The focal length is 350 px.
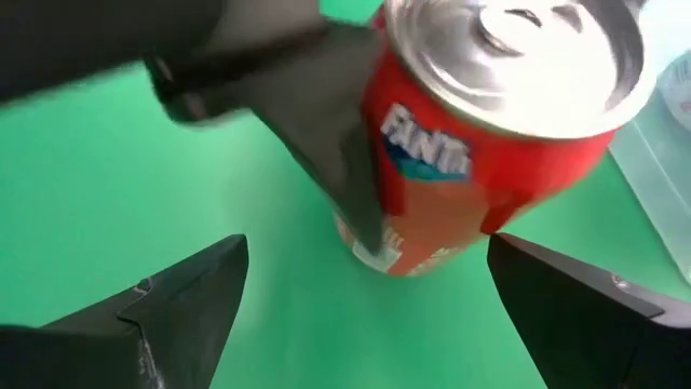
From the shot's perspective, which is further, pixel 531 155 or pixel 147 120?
pixel 147 120

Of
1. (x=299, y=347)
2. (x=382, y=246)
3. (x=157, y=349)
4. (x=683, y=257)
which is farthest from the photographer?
(x=683, y=257)

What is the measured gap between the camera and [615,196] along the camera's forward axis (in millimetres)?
198

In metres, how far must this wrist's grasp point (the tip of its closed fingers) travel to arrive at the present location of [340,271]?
0.063

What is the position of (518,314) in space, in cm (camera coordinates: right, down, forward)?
(4.7, 3.2, 9.3)

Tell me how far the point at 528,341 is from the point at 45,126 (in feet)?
0.775

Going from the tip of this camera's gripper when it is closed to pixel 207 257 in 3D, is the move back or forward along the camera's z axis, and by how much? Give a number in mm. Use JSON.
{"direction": "back", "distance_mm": 23}

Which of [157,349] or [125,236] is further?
[125,236]

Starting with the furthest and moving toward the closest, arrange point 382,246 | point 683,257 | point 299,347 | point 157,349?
point 683,257, point 299,347, point 382,246, point 157,349

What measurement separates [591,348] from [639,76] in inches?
2.19

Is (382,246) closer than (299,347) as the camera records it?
Yes

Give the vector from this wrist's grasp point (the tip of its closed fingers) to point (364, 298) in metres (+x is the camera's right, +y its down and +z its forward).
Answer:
(-0.001, 0.030, 0.055)

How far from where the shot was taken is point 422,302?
0.545 feet

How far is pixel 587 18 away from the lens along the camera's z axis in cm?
7.7

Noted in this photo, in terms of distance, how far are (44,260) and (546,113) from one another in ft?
0.662

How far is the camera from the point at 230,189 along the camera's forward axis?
17.9 cm

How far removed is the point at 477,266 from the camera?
0.175 meters

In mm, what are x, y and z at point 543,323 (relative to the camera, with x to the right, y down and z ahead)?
(48, 31, 83)

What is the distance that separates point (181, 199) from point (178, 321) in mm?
118

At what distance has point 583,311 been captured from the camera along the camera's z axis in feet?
0.234

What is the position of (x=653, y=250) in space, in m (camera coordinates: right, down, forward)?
(0.167, 0.030, 0.187)

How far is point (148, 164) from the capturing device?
18.0cm

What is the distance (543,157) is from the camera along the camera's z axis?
65 mm

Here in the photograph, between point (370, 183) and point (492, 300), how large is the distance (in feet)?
0.401

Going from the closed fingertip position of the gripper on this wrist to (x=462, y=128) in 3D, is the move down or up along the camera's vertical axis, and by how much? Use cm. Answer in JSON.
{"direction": "up", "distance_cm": 3.0}

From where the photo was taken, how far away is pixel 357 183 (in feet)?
0.258

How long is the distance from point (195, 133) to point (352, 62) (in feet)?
0.512
